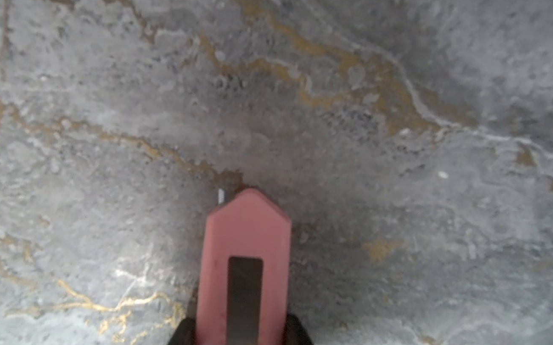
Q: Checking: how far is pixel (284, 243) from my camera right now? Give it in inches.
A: The camera is 3.2 in from pixel (284, 243).
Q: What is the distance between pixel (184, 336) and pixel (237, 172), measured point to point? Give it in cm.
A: About 4.7 cm apart.
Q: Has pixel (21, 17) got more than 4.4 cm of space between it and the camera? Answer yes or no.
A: Yes
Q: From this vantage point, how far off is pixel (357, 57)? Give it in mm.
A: About 77 mm from the camera.
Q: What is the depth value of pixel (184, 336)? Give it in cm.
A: Somewhere near 8.1 cm.
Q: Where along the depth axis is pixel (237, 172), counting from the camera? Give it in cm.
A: Its depth is about 8.0 cm.
